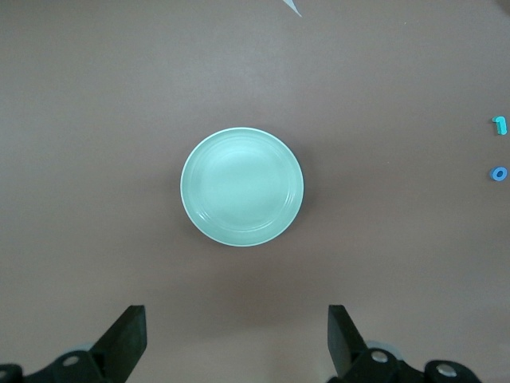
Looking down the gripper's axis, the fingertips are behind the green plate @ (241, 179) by 0.36m.
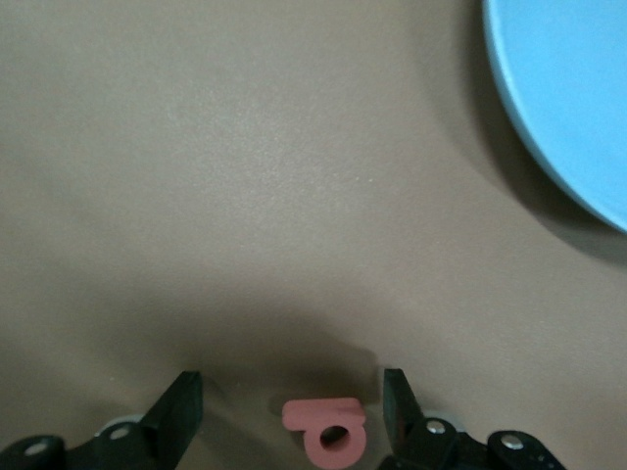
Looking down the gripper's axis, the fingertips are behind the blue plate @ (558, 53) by 0.01m.
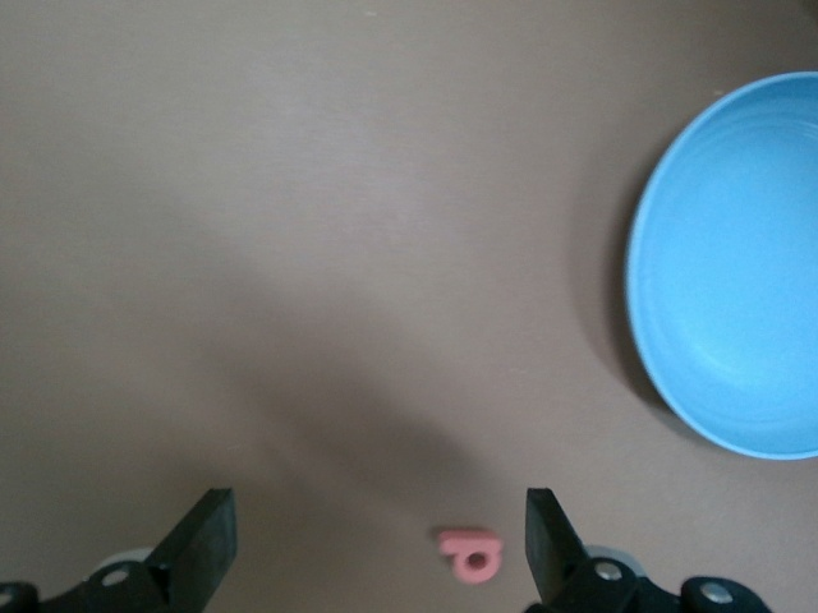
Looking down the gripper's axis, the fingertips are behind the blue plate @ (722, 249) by 0.11m.
